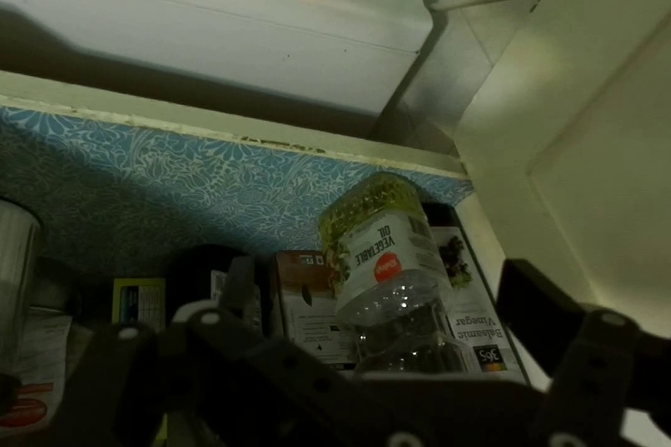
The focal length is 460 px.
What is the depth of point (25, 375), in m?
0.33
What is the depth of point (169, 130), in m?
0.29
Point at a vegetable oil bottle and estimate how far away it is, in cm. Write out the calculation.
Location: (391, 284)
Edge pixels: (337, 299), (443, 265)
Apparent size = sqrt((443 - 337)^2 + (299 - 265)^2) = 111 px
Physical size ≈ 7.9 cm
Depth = focal length * physical size / apparent size = 460 * 7.9 / 111 = 32.7 cm
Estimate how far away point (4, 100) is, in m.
0.25
